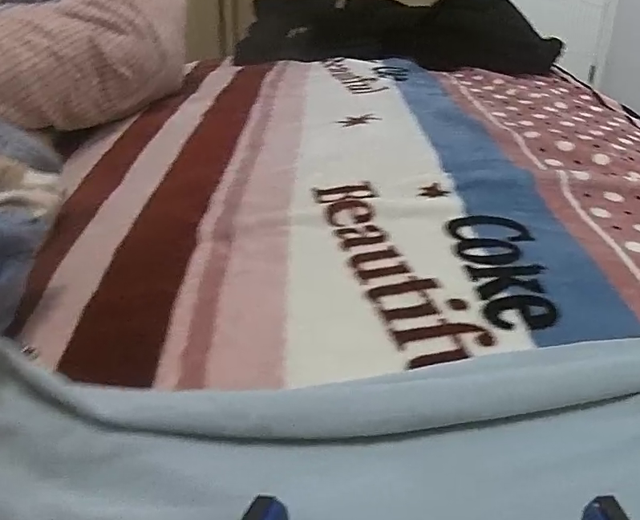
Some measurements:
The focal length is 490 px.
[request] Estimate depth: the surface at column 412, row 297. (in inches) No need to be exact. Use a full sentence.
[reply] The depth of the surface at column 412, row 297 is 12 inches.
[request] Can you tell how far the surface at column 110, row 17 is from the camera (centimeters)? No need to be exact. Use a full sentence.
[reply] Relative to the camera, the surface at column 110, row 17 sits at a depth of 65 centimeters.
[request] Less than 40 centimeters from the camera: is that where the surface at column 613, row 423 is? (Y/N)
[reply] Y.
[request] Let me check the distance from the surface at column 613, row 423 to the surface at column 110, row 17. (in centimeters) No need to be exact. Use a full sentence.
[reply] The distance from the surface at column 613, row 423 to the surface at column 110, row 17 is 81 centimeters.
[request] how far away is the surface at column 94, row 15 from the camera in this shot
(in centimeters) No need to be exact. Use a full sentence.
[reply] The camera sees the surface at column 94, row 15 at a depth of 63 centimeters.
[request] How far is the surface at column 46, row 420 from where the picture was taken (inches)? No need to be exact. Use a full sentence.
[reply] In camera coordinates, the surface at column 46, row 420 has a depth of 8 inches.
